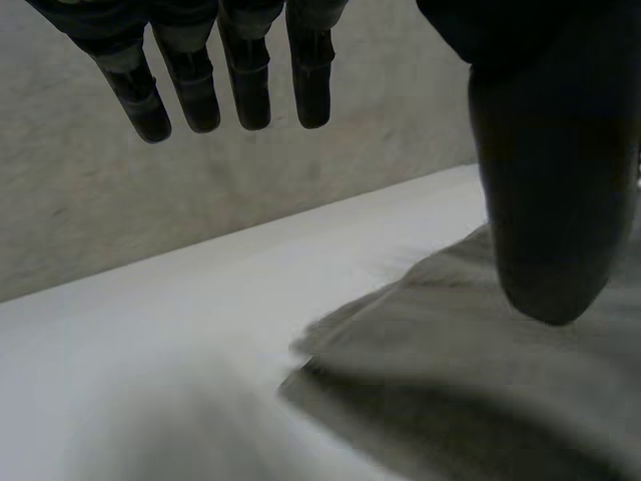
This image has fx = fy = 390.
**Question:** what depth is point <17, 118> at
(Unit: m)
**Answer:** 0.502m.

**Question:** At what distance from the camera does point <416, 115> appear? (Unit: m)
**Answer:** 0.885m.

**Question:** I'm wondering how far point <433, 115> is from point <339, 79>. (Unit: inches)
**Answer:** 10.8in.

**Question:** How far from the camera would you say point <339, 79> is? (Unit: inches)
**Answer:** 29.8in.

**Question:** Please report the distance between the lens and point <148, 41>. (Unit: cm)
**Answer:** 57.0cm.

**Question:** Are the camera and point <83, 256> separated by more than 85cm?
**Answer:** No.

